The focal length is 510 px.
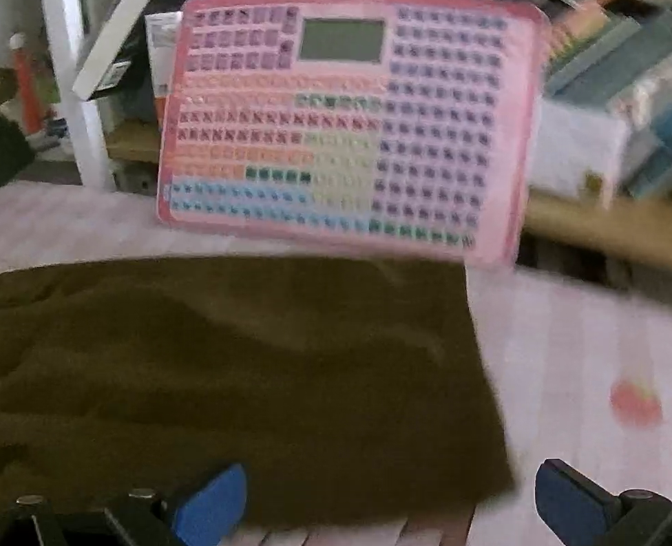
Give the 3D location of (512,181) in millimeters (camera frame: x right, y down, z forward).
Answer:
(129, -71, 362)

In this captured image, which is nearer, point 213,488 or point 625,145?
point 213,488

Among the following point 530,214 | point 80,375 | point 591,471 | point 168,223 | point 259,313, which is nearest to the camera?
point 591,471

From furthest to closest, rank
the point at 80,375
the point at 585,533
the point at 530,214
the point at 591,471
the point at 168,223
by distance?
the point at 168,223, the point at 530,214, the point at 80,375, the point at 591,471, the point at 585,533

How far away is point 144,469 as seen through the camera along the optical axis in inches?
8.78

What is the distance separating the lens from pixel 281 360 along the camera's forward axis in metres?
0.29

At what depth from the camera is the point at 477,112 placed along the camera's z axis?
1.186 feet

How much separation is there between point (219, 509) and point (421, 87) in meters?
0.34

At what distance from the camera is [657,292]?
374 millimetres

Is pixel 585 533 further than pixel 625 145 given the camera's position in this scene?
No

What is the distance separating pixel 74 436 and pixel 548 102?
0.39 m

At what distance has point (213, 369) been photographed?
284 millimetres

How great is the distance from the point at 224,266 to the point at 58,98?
42.3cm

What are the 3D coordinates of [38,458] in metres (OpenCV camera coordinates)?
(-0.156, 0.089, 0.221)

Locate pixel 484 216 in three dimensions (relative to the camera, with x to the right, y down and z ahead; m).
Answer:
(0.110, -0.044, 0.372)

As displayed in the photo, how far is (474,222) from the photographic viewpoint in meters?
0.37

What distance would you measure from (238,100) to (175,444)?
29.0 cm

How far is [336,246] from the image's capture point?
1.340 feet

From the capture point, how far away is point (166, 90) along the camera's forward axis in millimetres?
466

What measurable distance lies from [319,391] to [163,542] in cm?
20.6

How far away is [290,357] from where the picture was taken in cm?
29.4

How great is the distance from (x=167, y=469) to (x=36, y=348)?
138 mm

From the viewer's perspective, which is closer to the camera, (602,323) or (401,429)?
(401,429)
